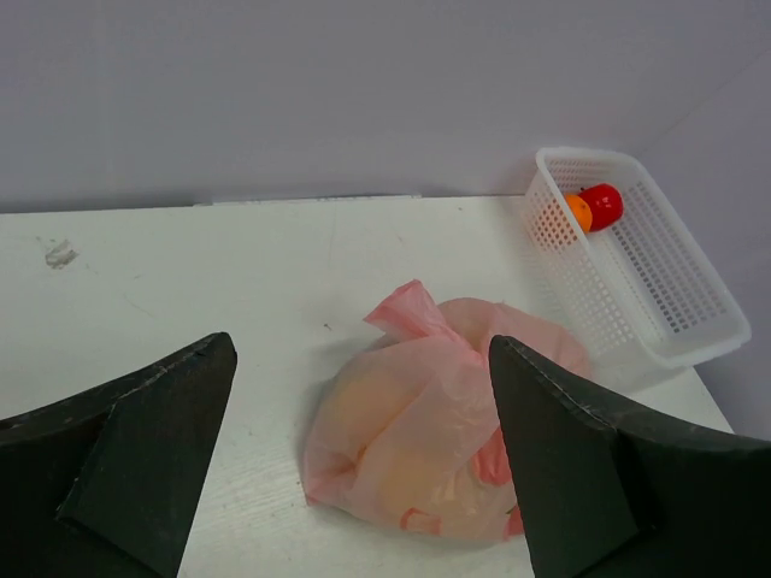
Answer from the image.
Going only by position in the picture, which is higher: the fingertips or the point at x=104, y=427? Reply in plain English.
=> In the picture, the fingertips appear higher than the point at x=104, y=427.
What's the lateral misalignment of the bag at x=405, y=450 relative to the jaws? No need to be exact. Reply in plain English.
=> Centering the tool tip on the bag calls for a sideways translation of 1 in right.
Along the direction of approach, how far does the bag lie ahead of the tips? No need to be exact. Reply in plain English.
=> To be level with the bag, the gripper must still advance 2 in.
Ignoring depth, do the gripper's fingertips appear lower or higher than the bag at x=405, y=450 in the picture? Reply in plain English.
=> In the picture, the gripper's fingertips appear higher than the bag at x=405, y=450.
